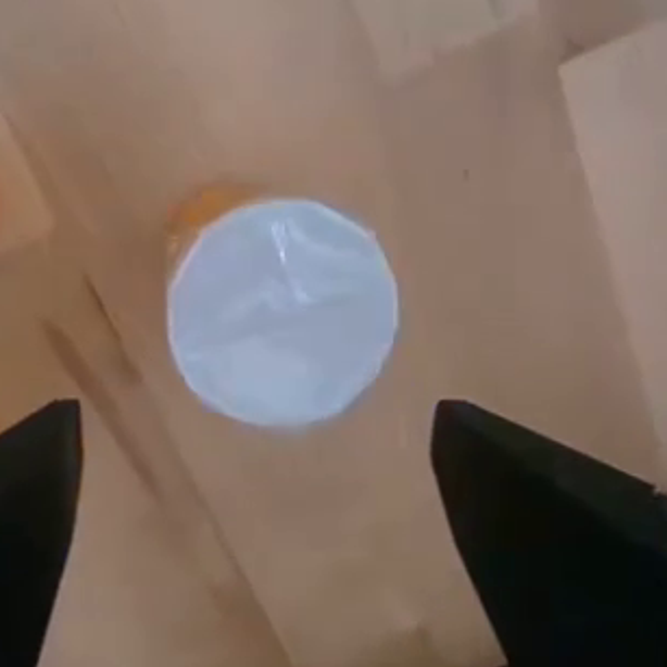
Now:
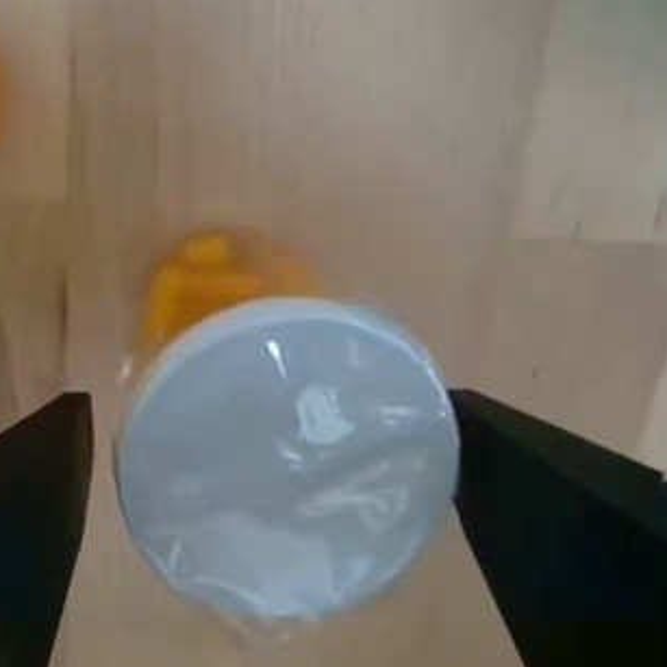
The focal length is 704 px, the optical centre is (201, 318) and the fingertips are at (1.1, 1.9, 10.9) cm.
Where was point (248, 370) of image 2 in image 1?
[225, 258]
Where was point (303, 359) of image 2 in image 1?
[255, 241]
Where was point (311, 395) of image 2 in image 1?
[271, 257]
